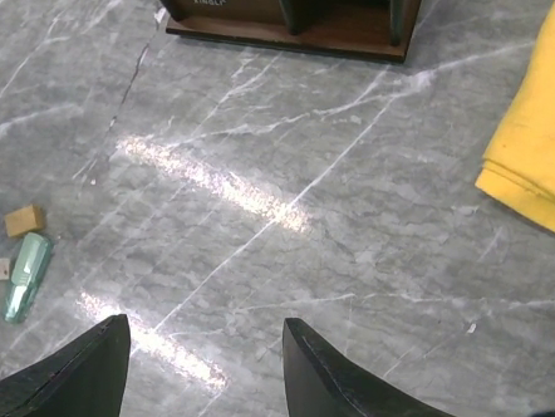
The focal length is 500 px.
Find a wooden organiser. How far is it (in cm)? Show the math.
Pixel: (318, 10)
Edges: (171, 14), (416, 14)
Apparent size = 416 - 171 = 245 px
Physical size ~ 18.9 cm
Distance from the camera = focal length * physical size / apparent size = 500 * 18.9 / 245 = 38.6 cm
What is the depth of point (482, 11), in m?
0.358
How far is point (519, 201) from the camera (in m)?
0.321
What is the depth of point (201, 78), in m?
0.422
